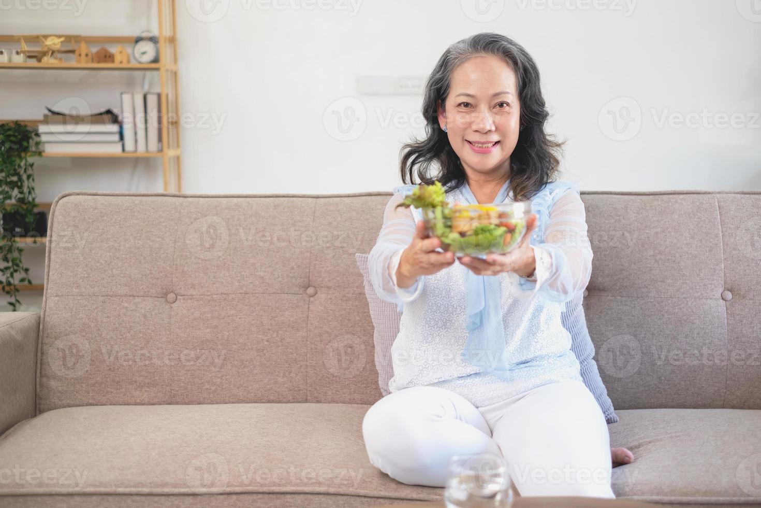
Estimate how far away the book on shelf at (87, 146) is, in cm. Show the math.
Edges: (42, 148), (122, 147)
True size ≈ 39.0 cm
Apparent size = sqrt((122 - 42)^2 + (148 - 147)^2) = 80 px
Focal length ≈ 710 px
Depth = focal length * true size / apparent size = 710 * 39.0 / 80 = 346.1 cm
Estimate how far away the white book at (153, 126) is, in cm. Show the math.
Edges: (151, 92), (154, 152)
True size ≈ 29.2 cm
Apparent size = sqrt((154 - 151)^2 + (152 - 92)^2) = 60 px
Depth = focal length * true size / apparent size = 710 * 29.2 / 60 = 345.5 cm
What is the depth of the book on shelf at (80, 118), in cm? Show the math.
Edges: (43, 115), (119, 117)
True size ≈ 37.0 cm
Apparent size = sqrt((119 - 43)^2 + (117 - 115)^2) = 76 px
Depth = focal length * true size / apparent size = 710 * 37.0 / 76 = 345.7 cm
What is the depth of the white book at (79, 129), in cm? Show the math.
Edges: (38, 129), (120, 128)
True size ≈ 40.2 cm
Apparent size = sqrt((120 - 38)^2 + (129 - 128)^2) = 82 px
Depth = focal length * true size / apparent size = 710 * 40.2 / 82 = 348.1 cm
